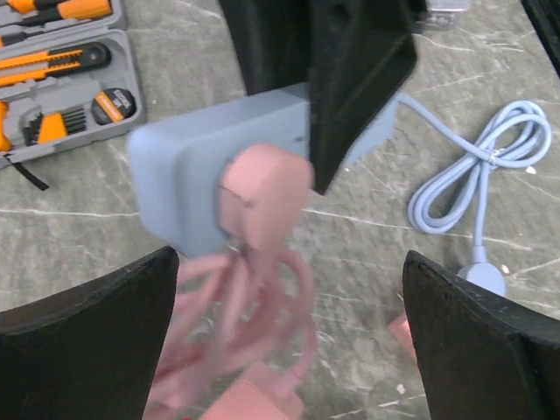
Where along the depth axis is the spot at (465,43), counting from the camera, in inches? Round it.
Approximately 16 in.

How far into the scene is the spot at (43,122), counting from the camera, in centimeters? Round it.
Looks like 40 cm.

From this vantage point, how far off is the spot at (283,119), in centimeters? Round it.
Its depth is about 14 cm.

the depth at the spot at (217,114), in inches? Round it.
It's about 5 in away.

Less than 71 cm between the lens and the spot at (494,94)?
yep

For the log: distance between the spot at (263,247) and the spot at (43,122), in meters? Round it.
Just about 0.37 m.

